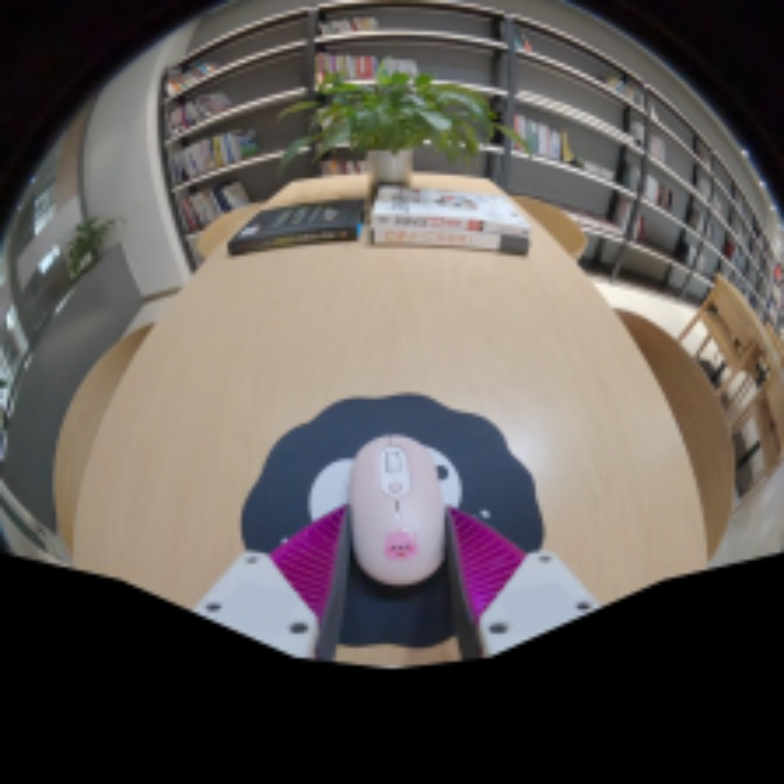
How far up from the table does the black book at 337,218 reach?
Roughly 30 millimeters

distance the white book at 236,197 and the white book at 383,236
Roughly 1918 millimeters

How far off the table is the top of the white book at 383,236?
Roughly 25 millimeters

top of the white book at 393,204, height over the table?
Roughly 53 millimeters

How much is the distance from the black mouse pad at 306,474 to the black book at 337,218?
Roughly 449 millimeters

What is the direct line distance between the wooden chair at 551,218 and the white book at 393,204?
Roughly 612 millimeters

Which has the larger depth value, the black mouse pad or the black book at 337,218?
The black book

